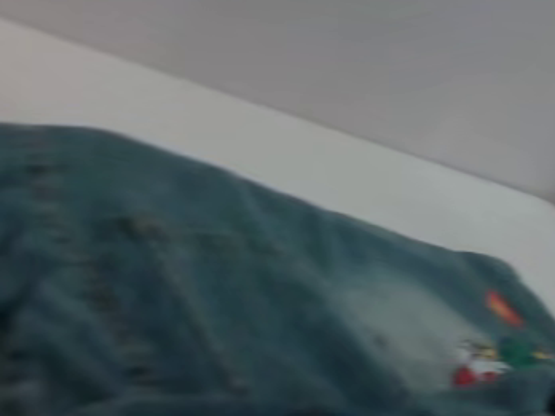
What's the depth to the shorts located at (255, 356)?
Answer:
roughly 37.1 cm
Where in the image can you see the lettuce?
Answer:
not in view
Find the depth of the spot at (75, 66).
Answer:
roughly 50.8 cm
